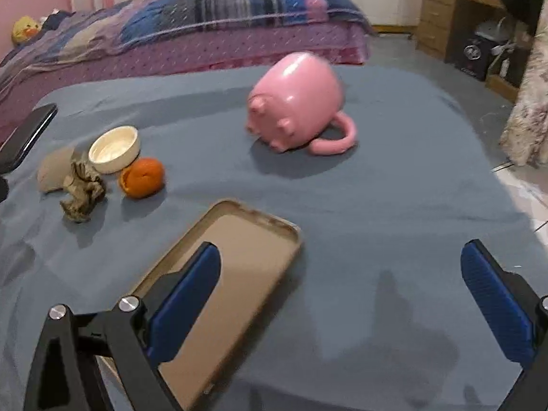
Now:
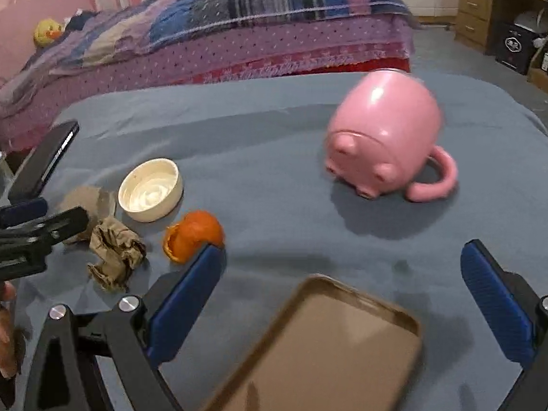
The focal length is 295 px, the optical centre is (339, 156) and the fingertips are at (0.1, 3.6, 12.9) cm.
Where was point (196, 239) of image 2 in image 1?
[143, 172]
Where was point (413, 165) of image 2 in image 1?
[311, 123]
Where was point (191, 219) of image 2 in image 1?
[141, 160]
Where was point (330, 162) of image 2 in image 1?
[250, 122]
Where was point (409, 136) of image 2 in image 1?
[307, 100]
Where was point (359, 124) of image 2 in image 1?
[271, 91]
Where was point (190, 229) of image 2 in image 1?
[140, 165]
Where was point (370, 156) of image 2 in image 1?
[274, 113]
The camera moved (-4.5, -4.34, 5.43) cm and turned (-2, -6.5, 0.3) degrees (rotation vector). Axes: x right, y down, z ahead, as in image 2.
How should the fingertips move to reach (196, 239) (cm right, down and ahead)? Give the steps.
Match in image 1: (143, 172)
Lens distortion: too large to triangulate
Estimated depth ≈ 16.0 cm
Right of the camera ≈ -8.7 cm
Down from the camera ≈ 5.1 cm
From the fingertips = (right, down, depth) - fingertips = (-8.7, 5.1, 16.0) - (0.1, 3.6, 12.9) = (-8.8, 1.5, 3.1) cm
Would the fingertips close on that exact spot? no
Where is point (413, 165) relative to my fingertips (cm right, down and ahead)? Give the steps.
Match in image 1: (311, 123)
Lens distortion: small
Without the rotation = (311, 123) rotated by (2, 6.5, -0.3) degrees = (344, 113)
Parallax in x = 344 - 413 = -69 px
Pixels from centre = 344 - 339 = 5 px
Depth = (focal length * move right - pixels from centre * move ahead) / parallax = (295 * (-4.5) - 5 * 5.43) / (-69) = (-1327.5 - 27.15) / (-69) = -1354.65 / (-69) = 19.6 cm
Right of the camera ≈ 5.1 cm
Down from the camera ≈ 0.7 cm
From the fingertips = (right, down, depth) - fingertips = (5.1, 0.7, 19.6) - (0.1, 3.6, 12.9) = (5.0, -2.9, 6.7) cm
Would the fingertips close on that exact spot? no
